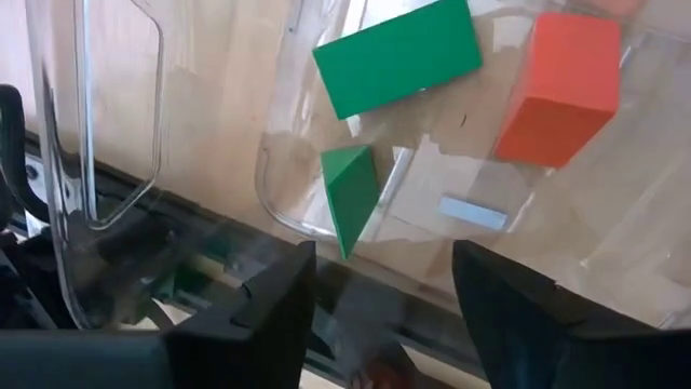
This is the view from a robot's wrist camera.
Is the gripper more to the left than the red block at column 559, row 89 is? yes
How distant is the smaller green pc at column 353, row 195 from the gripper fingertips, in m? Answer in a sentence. The smaller green pc at column 353, row 195 sits 0.048 m from the gripper's fingertips.
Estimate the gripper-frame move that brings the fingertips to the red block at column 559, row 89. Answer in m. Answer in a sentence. It's 0.064 m to the right, 0.050 m up and 0.032 m forward in the gripper's frame.
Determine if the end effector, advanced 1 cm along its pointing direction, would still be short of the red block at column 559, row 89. yes
